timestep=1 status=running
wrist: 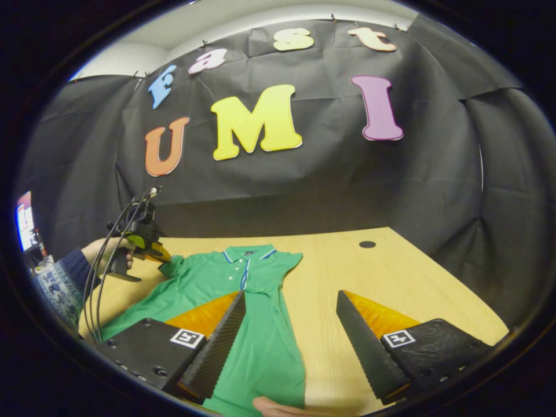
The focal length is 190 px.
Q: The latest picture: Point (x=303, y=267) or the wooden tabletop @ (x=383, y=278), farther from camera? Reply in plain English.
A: Ranking point (x=303, y=267) and the wooden tabletop @ (x=383, y=278) by depth, the farther comes out as point (x=303, y=267).
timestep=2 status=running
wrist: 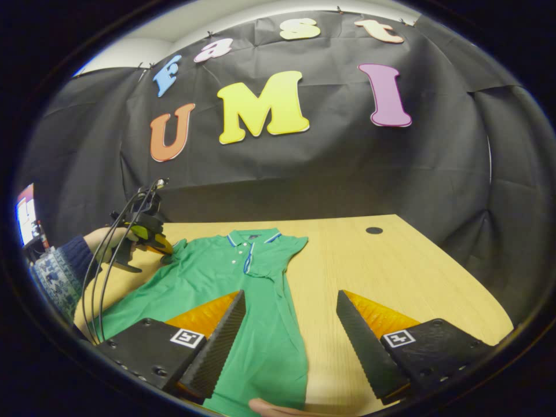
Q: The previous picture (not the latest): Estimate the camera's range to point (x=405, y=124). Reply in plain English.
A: Along the camera's viewing axis, point (x=405, y=124) is 47.6 cm out.
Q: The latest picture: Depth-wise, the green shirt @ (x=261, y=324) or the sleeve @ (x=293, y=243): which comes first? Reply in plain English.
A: Looking at the green shirt @ (x=261, y=324) and the sleeve @ (x=293, y=243), the camera sits closer to the green shirt.
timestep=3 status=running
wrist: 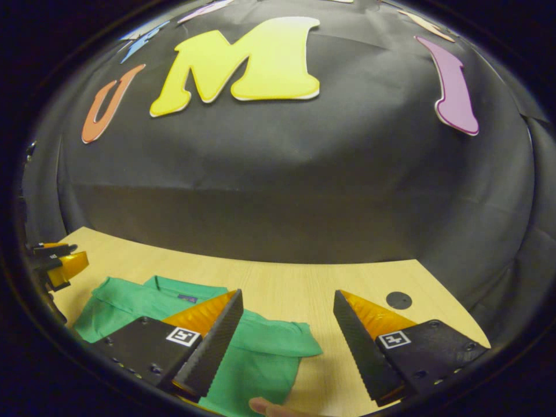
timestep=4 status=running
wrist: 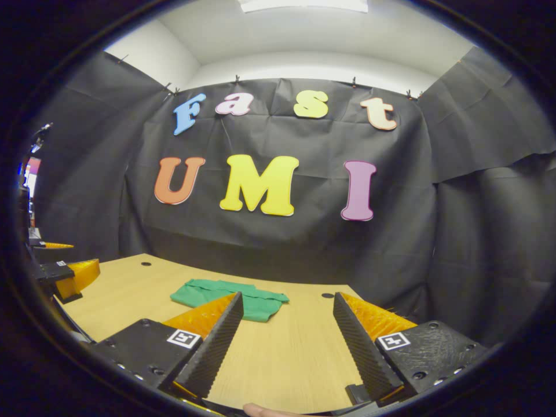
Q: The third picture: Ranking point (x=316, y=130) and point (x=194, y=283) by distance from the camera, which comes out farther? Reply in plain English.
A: Between point (x=316, y=130) and point (x=194, y=283), the more distant from the lens is point (x=194, y=283).
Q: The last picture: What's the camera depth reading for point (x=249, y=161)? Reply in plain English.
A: The estimated depth of point (x=249, y=161) from the camera is 89.9 cm.
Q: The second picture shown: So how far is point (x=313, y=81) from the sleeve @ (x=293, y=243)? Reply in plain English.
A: Going straight from point (x=313, y=81) to the sleeve @ (x=293, y=243) covers 64.7 cm.
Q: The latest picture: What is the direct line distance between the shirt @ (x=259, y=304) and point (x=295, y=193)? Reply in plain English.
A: Straight-line distance, the shirt @ (x=259, y=304) to point (x=295, y=193): 55.8 cm.
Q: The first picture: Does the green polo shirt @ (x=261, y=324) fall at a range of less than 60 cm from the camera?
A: Yes
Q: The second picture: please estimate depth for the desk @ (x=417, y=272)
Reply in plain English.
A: Along the camera's viewing axis, the desk @ (x=417, y=272) is 27.6 cm out.
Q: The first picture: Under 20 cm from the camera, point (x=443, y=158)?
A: No
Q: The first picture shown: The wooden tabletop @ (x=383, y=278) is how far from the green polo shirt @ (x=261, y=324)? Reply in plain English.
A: Measured in 3D, the distance from the green polo shirt @ (x=261, y=324) to the wooden tabletop @ (x=383, y=278) is 28.2 cm.
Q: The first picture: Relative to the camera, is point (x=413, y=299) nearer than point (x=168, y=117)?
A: Yes
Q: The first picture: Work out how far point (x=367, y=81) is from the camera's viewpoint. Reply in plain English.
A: The z-distance from the camera to point (x=367, y=81) is 46.3 cm.
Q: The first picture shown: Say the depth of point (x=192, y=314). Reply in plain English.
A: Measured from the camera, point (x=192, y=314) is 9.5 cm away.
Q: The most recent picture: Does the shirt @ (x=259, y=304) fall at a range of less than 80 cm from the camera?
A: Yes
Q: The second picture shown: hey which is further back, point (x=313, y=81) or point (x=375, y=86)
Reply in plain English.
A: In terms of distance to the camera, between point (x=313, y=81) and point (x=375, y=86) the larger belongs to point (x=313, y=81).
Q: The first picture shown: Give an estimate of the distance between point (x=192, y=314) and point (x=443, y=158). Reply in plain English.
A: A string stretched from point (x=192, y=314) to point (x=443, y=158) would measure 80.4 cm.
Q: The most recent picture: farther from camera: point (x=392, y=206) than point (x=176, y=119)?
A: No
